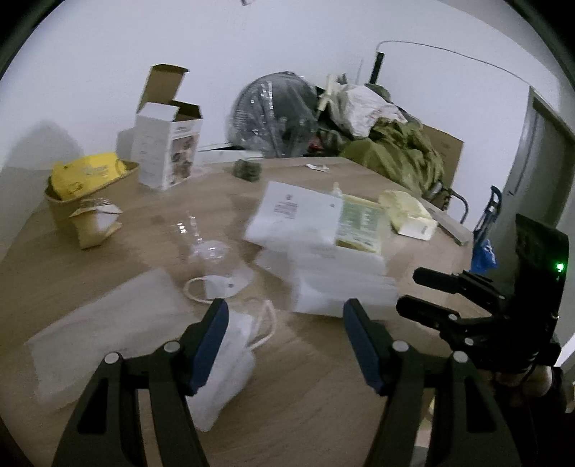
[INFO] camera range to the white face mask at [230, 363]: 0.132 metres.
[INFO] the surface at [392, 153] vs the surface at [125, 303] closest: The surface at [125, 303].
[INFO] camera-to-surface at [114, 126] distance: 0.389 metres.
